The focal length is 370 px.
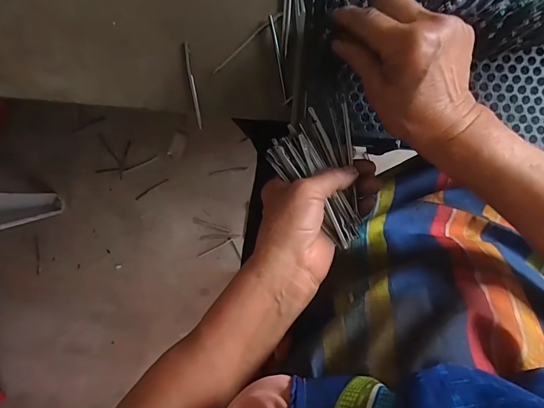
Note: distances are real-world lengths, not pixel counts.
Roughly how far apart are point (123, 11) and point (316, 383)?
453 millimetres

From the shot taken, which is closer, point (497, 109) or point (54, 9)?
point (497, 109)

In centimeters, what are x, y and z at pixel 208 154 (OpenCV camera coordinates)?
(-16.5, -12.7, 94.7)

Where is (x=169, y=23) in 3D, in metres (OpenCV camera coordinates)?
(-0.122, -0.215, 0.437)

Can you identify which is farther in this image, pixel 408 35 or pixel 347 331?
pixel 347 331

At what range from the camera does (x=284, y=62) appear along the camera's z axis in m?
0.43

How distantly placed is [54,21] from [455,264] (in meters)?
0.51

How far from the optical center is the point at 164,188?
3.172 ft

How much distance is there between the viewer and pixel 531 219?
261 mm

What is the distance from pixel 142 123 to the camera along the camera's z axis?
3.111 feet

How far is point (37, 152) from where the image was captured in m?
0.97

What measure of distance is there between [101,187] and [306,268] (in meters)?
0.84

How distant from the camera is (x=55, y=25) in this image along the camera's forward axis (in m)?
0.44

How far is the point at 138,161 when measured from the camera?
0.97m

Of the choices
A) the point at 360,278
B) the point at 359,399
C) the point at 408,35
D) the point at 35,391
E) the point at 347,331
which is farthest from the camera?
the point at 35,391

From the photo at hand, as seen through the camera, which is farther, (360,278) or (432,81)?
(360,278)

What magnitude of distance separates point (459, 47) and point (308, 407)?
0.25 meters

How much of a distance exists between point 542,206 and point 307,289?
0.17m

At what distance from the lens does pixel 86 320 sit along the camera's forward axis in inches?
37.29

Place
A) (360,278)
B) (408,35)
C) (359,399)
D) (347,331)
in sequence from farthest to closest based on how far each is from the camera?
1. (360,278)
2. (347,331)
3. (408,35)
4. (359,399)

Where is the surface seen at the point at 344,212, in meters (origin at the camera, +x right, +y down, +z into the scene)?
(0.064, 0.007, 0.324)

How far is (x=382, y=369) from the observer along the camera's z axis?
0.24 m

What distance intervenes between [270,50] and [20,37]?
0.30 m
